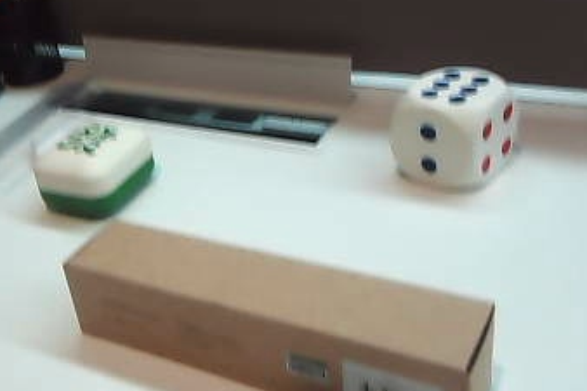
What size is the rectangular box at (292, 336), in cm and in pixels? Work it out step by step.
Physical size ~ 29.2 cm
Opposite edges: (70, 287), (489, 380)
Apparent size = sqrt((489 - 70)**2 + (380 - 287)**2) = 429 px
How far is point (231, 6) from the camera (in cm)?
90.4
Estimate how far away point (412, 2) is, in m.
0.793
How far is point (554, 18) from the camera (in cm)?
73.1
